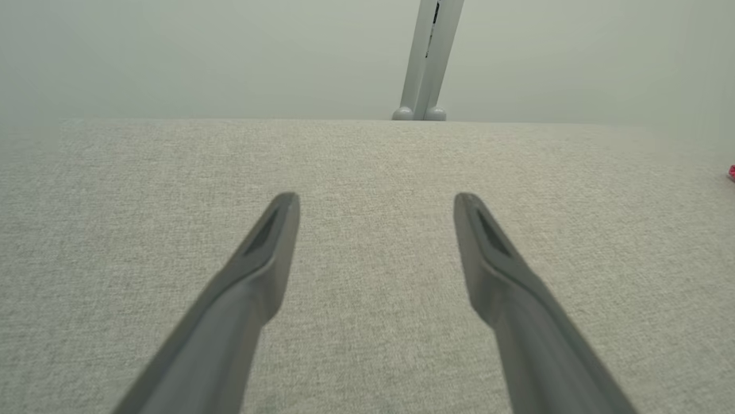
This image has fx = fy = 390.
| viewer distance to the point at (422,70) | 67.9 cm |
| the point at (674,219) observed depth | 28.9 cm |
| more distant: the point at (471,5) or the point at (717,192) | the point at (471,5) |
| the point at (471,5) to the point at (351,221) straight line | 55.0 cm |
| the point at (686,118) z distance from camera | 86.1 cm |
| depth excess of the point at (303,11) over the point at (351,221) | 32.5 cm |
